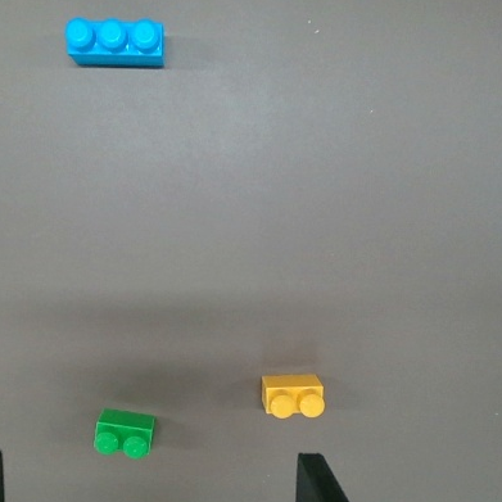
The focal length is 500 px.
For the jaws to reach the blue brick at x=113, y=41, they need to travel 58 millimeters to the left, 258 millimeters up and 335 millimeters forward.
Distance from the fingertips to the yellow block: 402 millimeters.
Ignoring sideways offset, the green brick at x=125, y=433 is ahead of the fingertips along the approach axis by 371 millimeters.
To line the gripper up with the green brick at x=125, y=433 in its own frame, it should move 55 millimeters to the left and 145 millimeters down.
